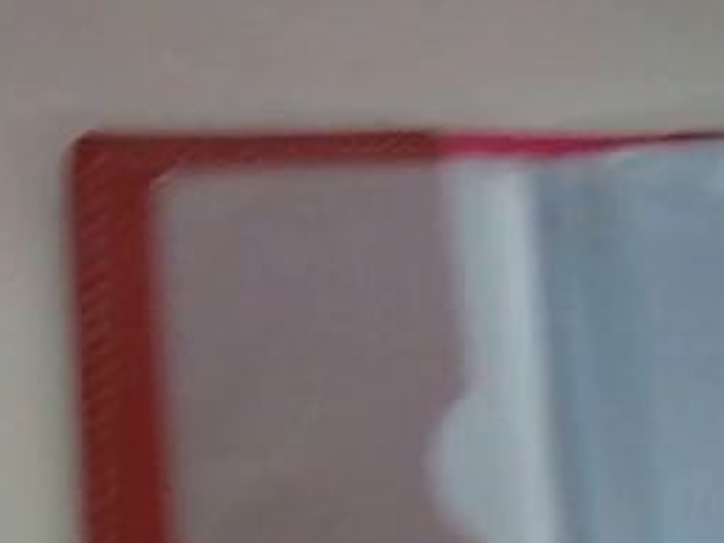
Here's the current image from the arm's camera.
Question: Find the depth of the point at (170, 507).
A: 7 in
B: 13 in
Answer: A: 7 in

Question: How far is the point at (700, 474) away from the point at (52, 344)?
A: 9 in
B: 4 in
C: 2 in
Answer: B: 4 in

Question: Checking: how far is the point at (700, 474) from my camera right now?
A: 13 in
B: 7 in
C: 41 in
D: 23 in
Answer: B: 7 in

